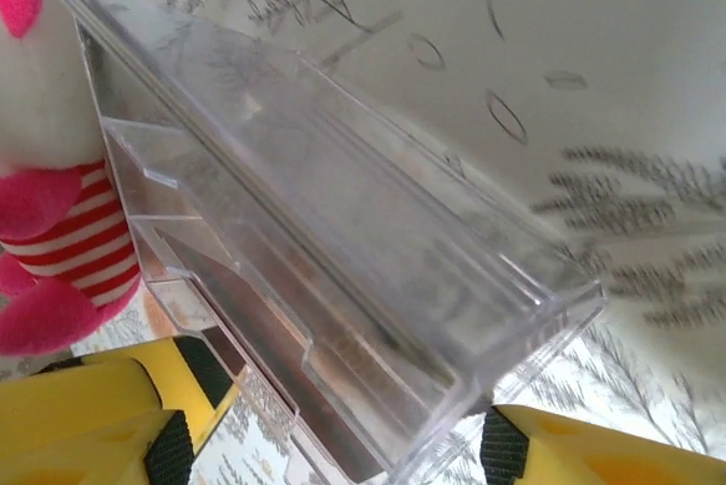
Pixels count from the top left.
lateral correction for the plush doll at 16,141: left
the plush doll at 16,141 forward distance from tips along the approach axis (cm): 13
